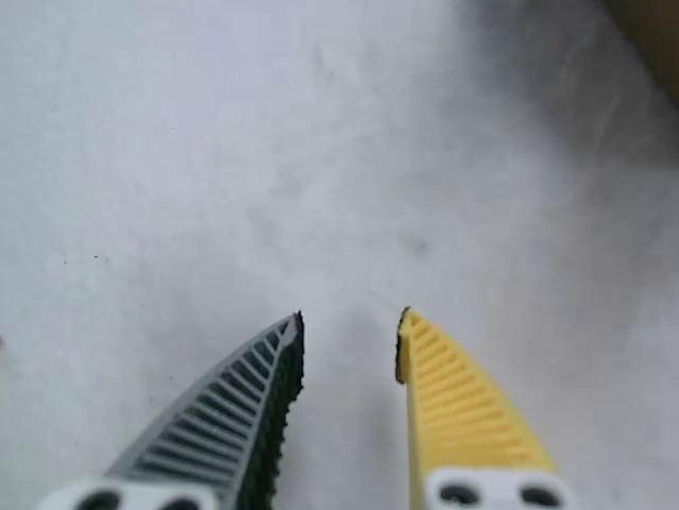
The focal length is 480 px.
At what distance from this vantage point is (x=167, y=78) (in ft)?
0.83

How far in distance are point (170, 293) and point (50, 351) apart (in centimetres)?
7.4

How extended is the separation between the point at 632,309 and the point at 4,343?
29.2cm

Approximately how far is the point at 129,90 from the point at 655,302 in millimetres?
263

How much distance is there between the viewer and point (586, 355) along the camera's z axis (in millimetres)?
157

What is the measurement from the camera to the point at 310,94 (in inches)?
8.55

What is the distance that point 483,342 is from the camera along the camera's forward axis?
0.17m

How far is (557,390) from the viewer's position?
0.519 ft

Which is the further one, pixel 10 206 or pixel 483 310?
pixel 10 206

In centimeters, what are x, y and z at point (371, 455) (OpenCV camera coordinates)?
(1.1, 7.2, 17.5)

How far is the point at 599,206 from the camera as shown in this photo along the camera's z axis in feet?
0.54

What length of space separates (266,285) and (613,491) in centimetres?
14.4

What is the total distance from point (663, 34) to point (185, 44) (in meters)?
0.22

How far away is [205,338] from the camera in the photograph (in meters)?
0.21

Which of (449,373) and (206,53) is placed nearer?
(449,373)

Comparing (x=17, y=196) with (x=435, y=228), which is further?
(x=17, y=196)

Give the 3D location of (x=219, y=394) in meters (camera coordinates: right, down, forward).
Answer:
(-0.026, 0.029, 0.100)

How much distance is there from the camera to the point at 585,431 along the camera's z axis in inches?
5.98

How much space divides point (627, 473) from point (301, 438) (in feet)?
0.36

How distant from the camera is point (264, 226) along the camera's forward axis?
0.21 metres

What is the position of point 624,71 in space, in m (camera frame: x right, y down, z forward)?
(0.101, -0.066, 0.170)

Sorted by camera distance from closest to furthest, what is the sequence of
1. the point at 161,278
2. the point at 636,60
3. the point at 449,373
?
1. the point at 449,373
2. the point at 636,60
3. the point at 161,278

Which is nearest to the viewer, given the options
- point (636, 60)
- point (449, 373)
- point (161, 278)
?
point (449, 373)
